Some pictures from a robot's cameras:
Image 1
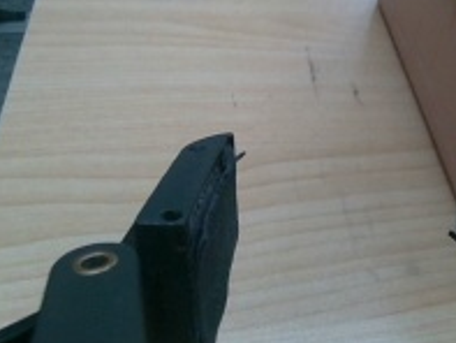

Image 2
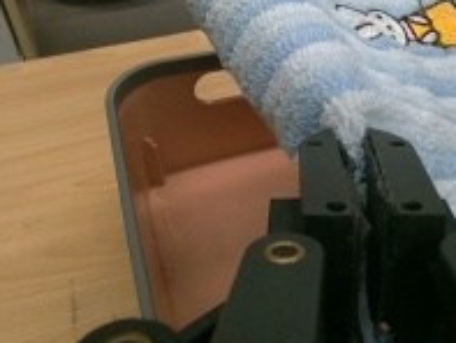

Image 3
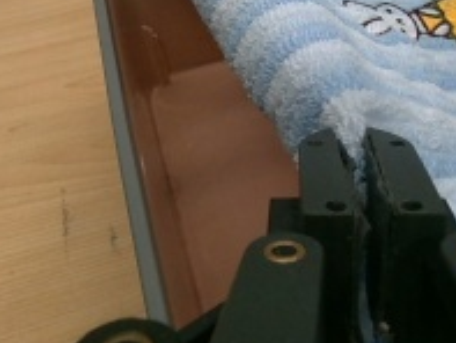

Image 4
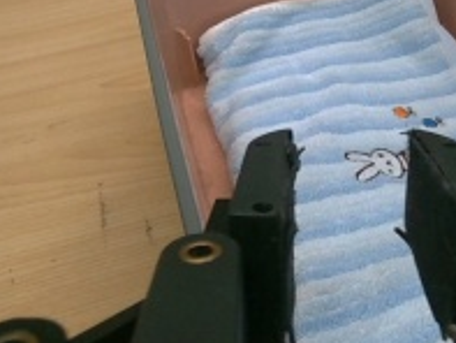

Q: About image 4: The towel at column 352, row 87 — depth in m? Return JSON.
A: {"value_m": 0.271}
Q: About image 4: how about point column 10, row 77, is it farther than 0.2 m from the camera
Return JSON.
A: {"value": true}
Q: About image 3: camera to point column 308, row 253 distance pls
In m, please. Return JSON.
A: {"value_m": 0.070}
